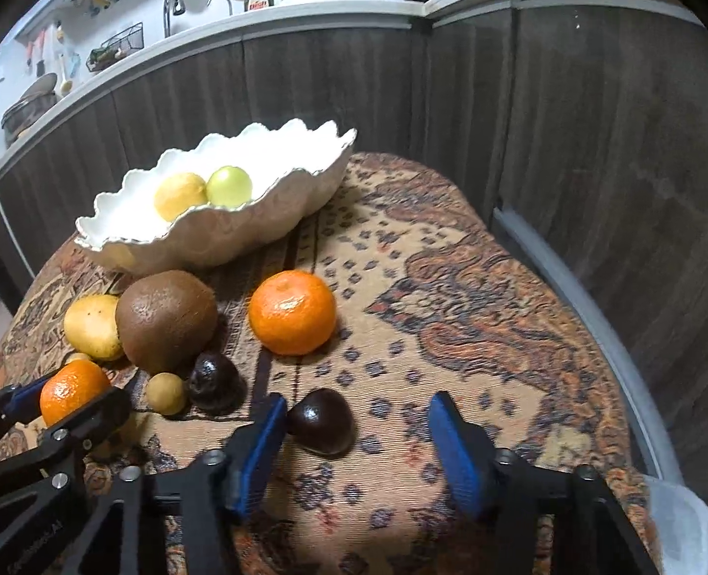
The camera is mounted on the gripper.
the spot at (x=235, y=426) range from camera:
12.2 cm
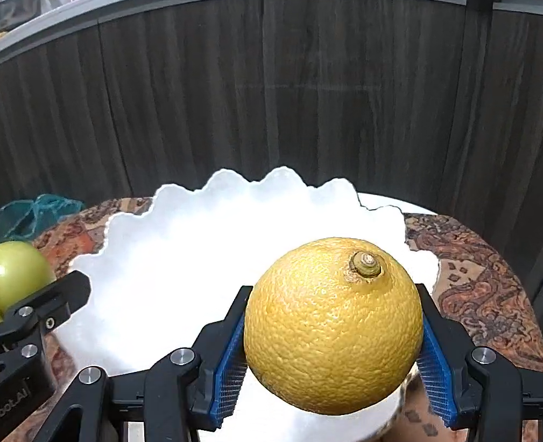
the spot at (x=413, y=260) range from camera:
22.5 cm
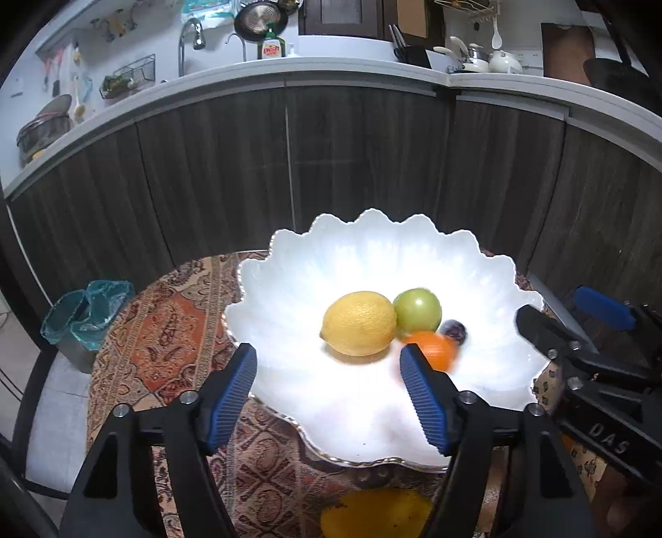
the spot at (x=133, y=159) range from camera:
46.9 cm
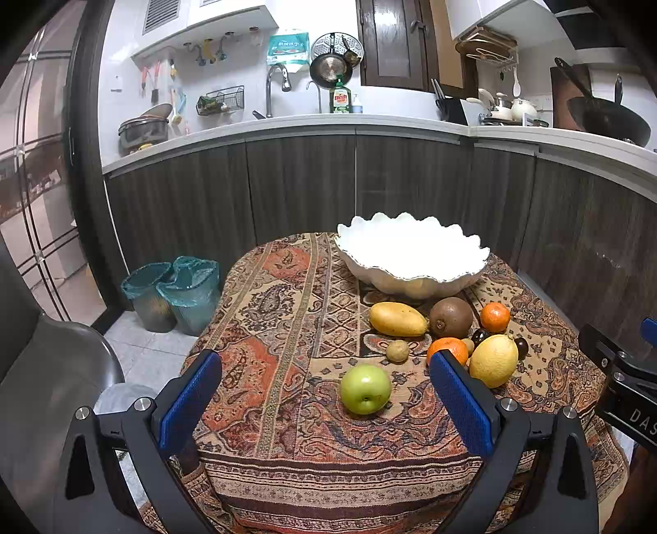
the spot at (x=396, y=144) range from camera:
77.3 cm
